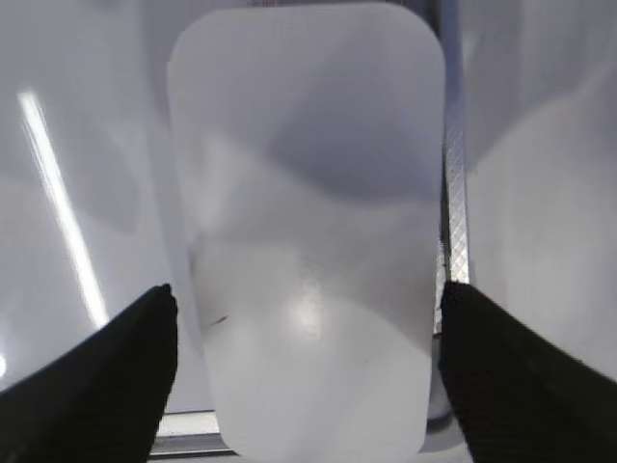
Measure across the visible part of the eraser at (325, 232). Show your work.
Real span ≈ 6.1 cm
Edge pixels: (187, 232), (438, 232)
Span in the image = 438 − 187 = 251 px
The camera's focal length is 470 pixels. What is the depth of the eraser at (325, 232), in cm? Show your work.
Depth = focal length × real span / span in the image = 470 × 6.1 / 251 = 11.4 cm
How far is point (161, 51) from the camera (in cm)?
12.8
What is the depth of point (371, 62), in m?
0.101
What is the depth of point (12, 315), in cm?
16.5
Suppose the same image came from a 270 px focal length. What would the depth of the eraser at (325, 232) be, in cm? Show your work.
Depth = focal length × real span / span in the image = 270 × 6.1 / 251 = 6.6 cm
